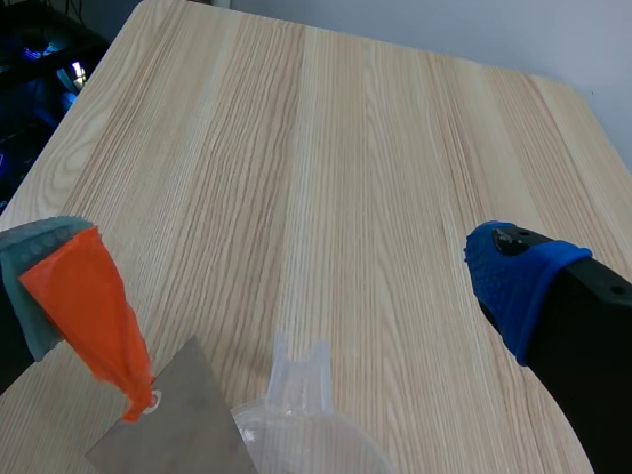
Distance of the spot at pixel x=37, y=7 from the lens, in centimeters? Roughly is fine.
about 91 centimeters
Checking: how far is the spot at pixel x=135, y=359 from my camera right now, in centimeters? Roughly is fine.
about 10 centimeters
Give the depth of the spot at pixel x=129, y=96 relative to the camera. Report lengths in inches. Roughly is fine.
about 17 inches
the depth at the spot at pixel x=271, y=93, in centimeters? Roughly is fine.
about 47 centimeters
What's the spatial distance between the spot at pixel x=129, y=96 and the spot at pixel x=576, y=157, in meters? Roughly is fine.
about 0.49 meters
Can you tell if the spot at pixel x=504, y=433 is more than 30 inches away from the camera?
no
